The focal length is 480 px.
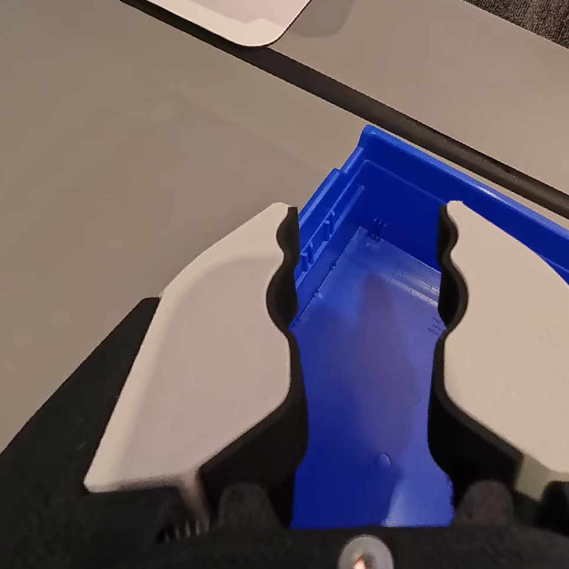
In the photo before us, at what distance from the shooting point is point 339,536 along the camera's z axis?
0.056 m

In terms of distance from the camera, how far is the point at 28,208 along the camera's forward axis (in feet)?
1.197

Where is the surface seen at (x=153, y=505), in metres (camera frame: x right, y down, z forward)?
(-0.015, 0.027, 0.067)

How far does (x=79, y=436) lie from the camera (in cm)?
7.7

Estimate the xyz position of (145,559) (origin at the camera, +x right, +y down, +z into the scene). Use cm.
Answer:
(-1.3, 2.9, 5.8)

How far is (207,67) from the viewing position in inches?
15.64

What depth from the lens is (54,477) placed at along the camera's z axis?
2.86 inches

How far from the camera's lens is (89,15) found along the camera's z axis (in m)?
0.417

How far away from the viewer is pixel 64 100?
39.2cm

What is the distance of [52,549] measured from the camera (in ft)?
0.213

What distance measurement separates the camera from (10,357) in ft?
1.099
